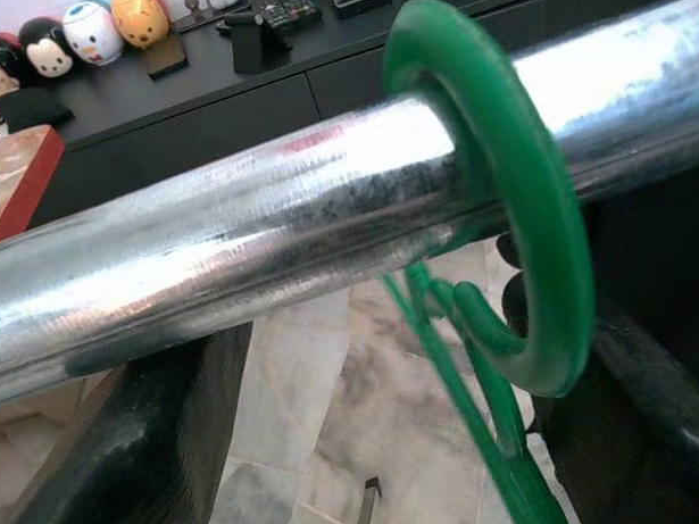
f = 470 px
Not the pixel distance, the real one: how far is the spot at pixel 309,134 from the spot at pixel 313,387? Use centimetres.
92.6 centimetres
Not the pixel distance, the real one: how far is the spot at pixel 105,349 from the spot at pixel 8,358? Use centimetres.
1.3 centimetres
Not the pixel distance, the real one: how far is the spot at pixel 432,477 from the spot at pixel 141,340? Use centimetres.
82.5 centimetres
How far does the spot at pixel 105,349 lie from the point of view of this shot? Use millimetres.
63 millimetres
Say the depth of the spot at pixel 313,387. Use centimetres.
94.7 centimetres
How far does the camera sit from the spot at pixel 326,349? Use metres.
0.996 metres
